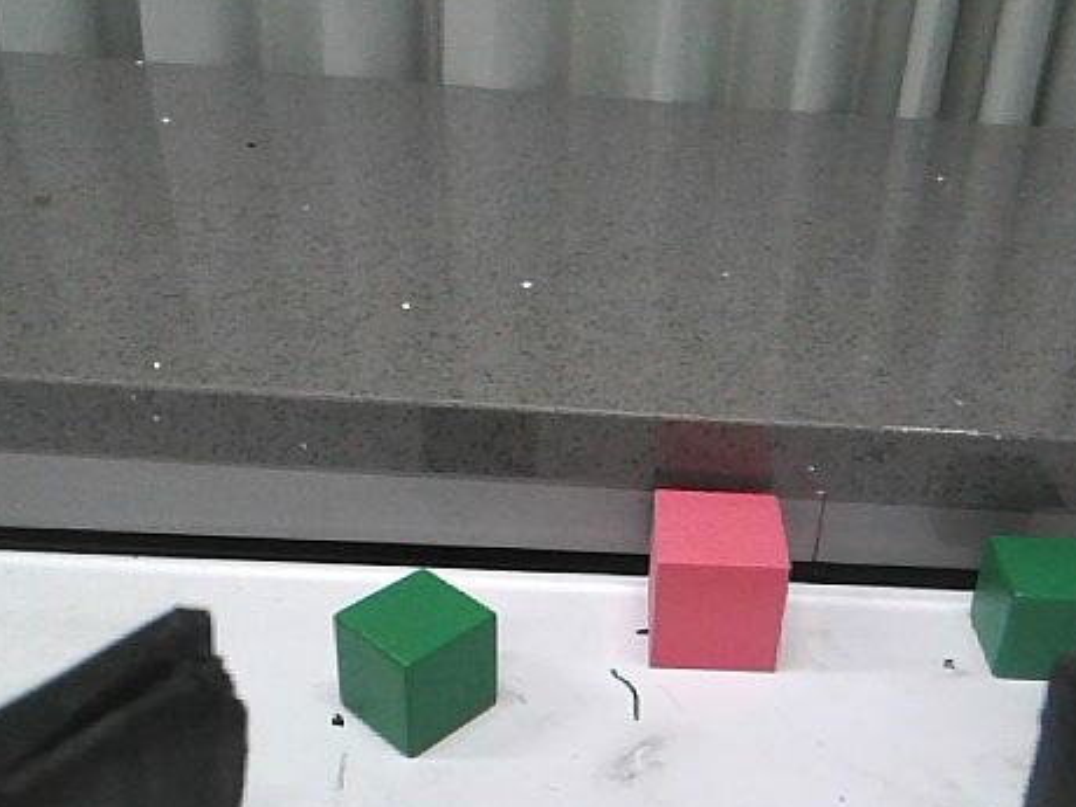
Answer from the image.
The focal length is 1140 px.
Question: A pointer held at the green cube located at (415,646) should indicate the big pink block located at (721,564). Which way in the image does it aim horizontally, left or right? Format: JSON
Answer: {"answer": "right"}

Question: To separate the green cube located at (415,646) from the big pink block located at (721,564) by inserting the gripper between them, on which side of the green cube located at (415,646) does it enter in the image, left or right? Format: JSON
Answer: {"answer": "right"}

